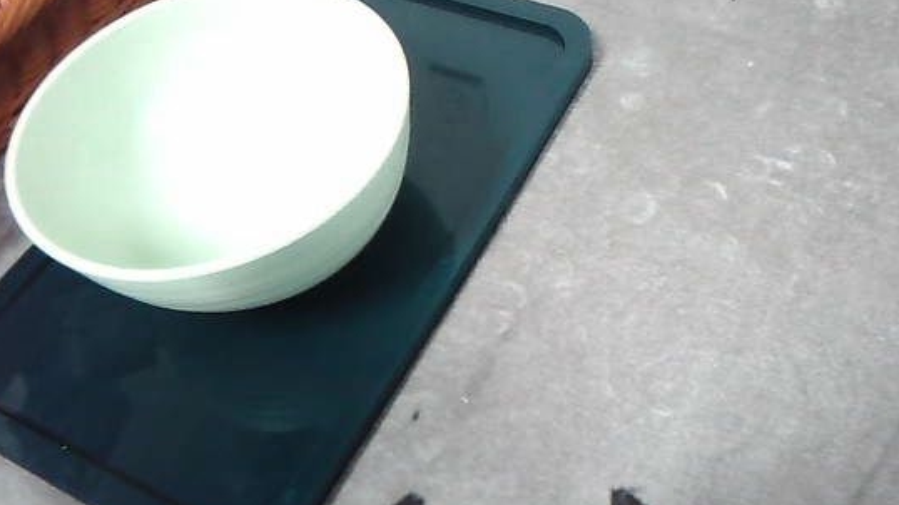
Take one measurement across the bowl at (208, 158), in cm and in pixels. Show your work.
True size ≈ 12.6 cm
Edges: (9, 144), (406, 144)
Size in the image = 406 − 9 = 397 px
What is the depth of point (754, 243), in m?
0.277
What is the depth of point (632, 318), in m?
0.267
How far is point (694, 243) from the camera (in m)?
0.280
